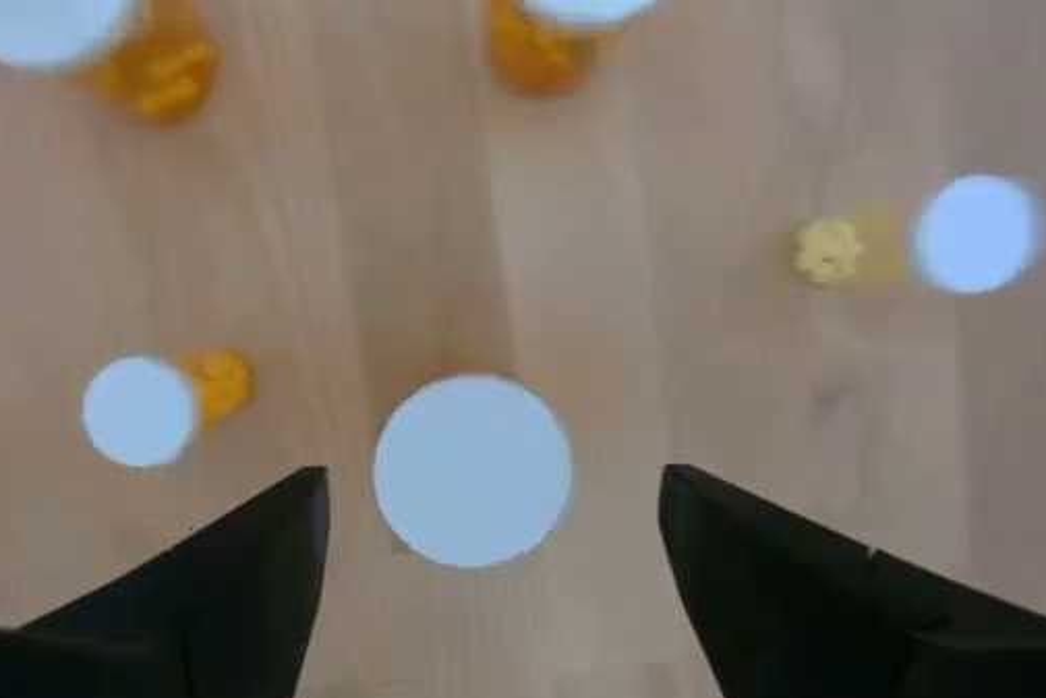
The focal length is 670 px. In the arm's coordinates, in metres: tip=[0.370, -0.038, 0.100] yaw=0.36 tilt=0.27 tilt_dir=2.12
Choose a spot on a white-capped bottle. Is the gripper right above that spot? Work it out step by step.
White-capped bottle: at (471, 471)
Going straight down, the gripper lands at: (486, 442)
Error right in the picture ≈ -0.003 m
Error up in the picture ≈ -0.006 m
Picture right, in the arm's axes = (cos(yaw), sin(yaw)) = (cos(0.36), sin(0.36)) = (0.936, 0.352)
Picture up, in the arm's axes = (-sin(yaw), cos(yaw)) = (-0.352, 0.936)
Move = error right × picture right + error up × picture up = -0.003 × (0.936, 0.352) + (-0.006) × (-0.352, 0.936) = (-0.001, -0.007) m
Target = tip + move = (0.370, -0.038) + (-0.001, -0.007) = (0.369, -0.045) m
Distance to move = √((-0.001)² + (-0.007)²) = 0.007 m
Lined up (within 0.02 m)? 0.007 < 0.02, so yes
